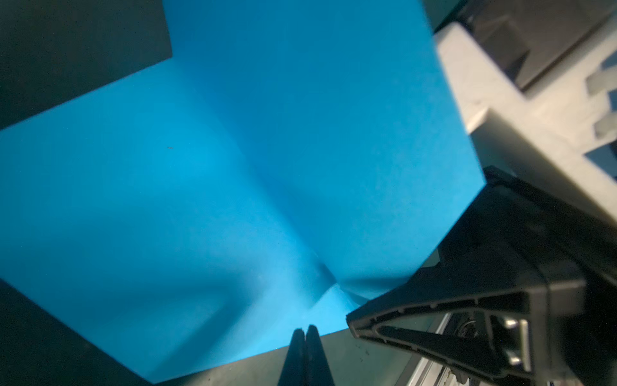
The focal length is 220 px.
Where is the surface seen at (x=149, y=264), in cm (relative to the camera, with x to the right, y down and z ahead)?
(-6.6, 2.5, 9.1)

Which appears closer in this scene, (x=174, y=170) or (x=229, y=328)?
(x=174, y=170)

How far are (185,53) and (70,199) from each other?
0.215ft

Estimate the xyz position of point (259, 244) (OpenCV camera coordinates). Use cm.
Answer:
(-2.4, 2.1, 11.0)

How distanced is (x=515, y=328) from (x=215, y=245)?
0.124m

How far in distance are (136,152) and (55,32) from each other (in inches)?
1.82

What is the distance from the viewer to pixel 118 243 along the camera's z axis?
85mm

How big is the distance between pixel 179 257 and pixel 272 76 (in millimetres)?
81

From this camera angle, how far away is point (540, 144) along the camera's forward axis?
0.061m

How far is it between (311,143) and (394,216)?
0.037m

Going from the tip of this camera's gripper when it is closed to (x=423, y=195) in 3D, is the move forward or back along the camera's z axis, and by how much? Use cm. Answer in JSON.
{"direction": "back", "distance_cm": 2.7}

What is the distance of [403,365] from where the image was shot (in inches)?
7.90

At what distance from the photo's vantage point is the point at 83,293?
0.082m

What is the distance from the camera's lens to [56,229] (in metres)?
0.076

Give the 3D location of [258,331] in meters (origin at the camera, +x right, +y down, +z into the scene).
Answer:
(-0.027, 0.068, 0.120)

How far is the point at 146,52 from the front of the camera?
88 mm

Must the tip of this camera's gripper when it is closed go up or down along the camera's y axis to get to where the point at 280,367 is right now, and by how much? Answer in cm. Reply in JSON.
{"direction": "down", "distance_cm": 4.3}

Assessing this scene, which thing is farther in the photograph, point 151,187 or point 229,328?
point 229,328

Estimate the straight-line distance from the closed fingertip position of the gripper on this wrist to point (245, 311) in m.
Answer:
0.038

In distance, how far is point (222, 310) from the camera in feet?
0.358

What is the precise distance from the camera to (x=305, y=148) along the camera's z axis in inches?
2.85

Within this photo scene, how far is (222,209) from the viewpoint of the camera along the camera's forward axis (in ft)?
0.323

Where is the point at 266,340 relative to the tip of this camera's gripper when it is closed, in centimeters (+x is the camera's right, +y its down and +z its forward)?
(-2.2, 2.4, 2.9)

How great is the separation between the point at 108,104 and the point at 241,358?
0.126 meters

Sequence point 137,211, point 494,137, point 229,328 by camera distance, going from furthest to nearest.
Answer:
point 229,328
point 137,211
point 494,137

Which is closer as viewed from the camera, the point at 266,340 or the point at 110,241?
the point at 110,241

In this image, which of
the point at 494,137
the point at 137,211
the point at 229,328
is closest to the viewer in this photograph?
the point at 494,137
